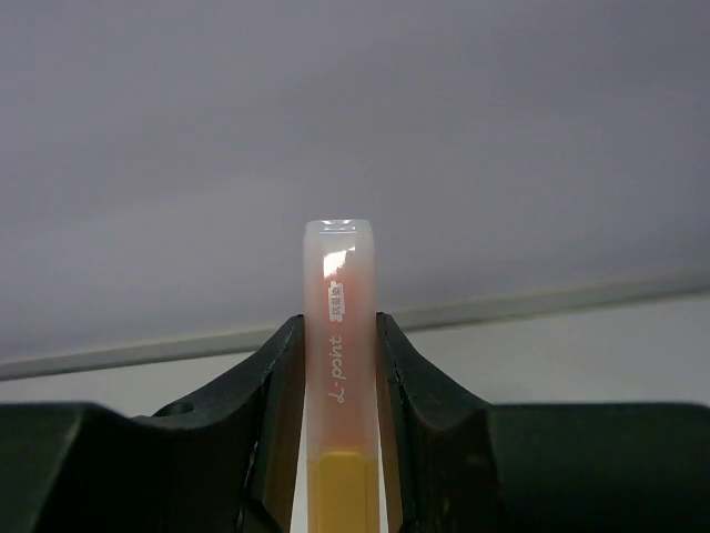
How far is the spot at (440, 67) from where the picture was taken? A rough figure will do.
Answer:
312 mm
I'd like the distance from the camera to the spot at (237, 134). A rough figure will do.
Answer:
358 mm
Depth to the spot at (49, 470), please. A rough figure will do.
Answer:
31 mm
